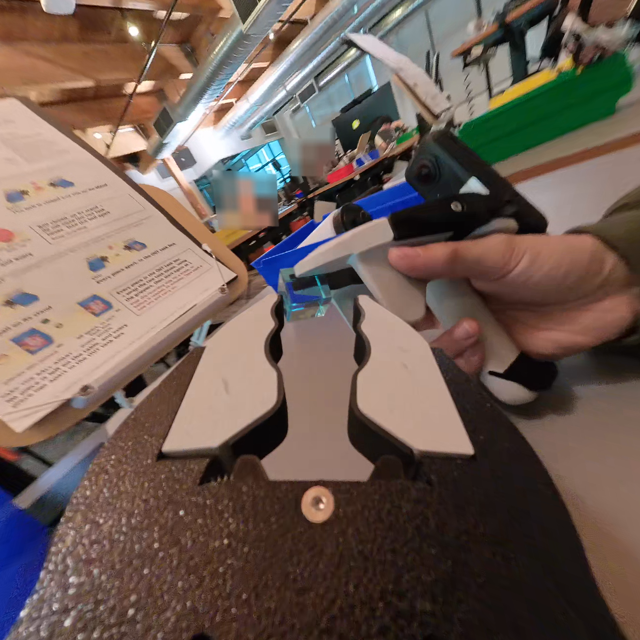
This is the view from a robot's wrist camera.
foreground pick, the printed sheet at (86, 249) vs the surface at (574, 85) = the printed sheet at (86, 249)
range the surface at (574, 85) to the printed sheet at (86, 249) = 35.1 inches
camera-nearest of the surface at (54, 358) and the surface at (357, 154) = the surface at (54, 358)
